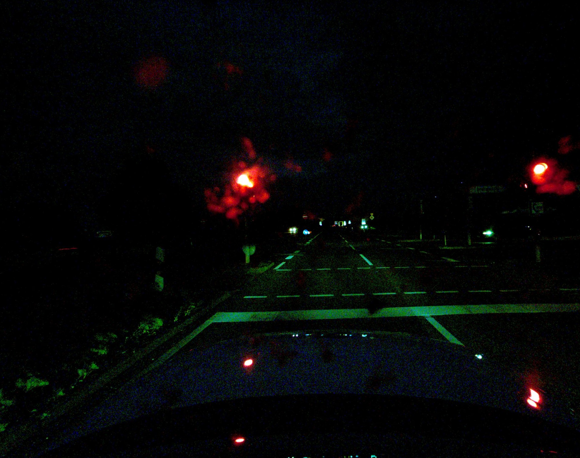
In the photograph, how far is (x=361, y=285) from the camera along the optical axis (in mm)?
6882

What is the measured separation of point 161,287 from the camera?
4.81 meters

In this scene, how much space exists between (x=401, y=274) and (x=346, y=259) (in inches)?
172

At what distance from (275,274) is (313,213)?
26705 mm

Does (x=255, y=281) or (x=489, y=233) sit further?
(x=489, y=233)

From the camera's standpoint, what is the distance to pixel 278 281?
25.9 feet

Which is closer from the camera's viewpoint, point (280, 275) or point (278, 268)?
point (280, 275)

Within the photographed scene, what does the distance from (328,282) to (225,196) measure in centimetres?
3104

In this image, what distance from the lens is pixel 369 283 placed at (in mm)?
7058

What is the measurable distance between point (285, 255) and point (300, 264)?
3572 mm

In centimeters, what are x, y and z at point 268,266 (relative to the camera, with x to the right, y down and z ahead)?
(-75, 133, 1027)

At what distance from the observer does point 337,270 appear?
369 inches

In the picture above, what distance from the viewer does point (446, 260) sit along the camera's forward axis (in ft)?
35.6

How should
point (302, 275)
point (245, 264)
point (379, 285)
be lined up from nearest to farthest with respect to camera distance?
point (379, 285) → point (302, 275) → point (245, 264)

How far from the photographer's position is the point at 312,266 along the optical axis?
415 inches

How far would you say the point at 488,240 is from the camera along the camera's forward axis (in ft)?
71.1

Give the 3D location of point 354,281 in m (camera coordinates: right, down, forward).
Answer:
(1.73, 1.40, 7.37)

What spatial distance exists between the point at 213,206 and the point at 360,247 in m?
23.7

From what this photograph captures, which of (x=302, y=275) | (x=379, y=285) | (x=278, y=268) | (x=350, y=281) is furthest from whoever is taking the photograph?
(x=278, y=268)

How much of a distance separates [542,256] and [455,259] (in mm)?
3867

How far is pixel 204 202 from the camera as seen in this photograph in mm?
36863

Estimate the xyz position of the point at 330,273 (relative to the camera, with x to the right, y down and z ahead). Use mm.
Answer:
(1310, 1388, 8852)

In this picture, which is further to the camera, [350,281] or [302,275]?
[302,275]
